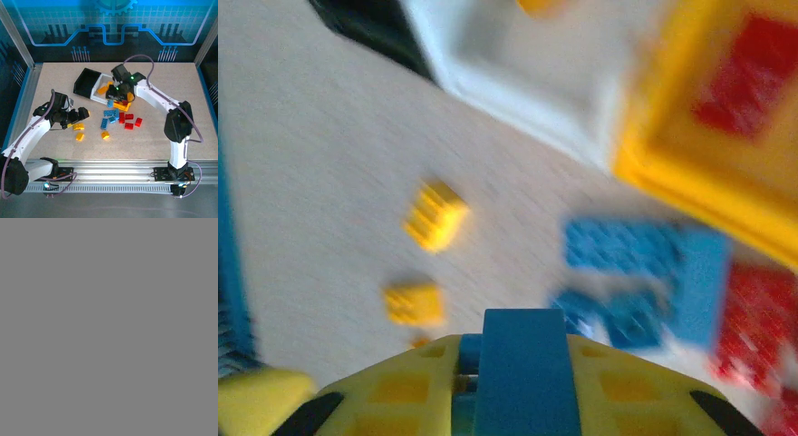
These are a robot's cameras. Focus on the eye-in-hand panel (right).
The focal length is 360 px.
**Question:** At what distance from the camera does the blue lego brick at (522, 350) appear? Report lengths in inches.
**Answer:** 3.1 inches

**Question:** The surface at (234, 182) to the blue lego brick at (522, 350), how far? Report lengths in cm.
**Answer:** 51.7 centimetres

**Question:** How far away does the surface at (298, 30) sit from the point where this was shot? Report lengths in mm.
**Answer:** 331 millimetres

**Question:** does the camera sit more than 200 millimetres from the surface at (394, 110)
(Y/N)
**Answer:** Y

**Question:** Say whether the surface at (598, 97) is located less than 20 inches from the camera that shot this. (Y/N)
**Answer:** Y

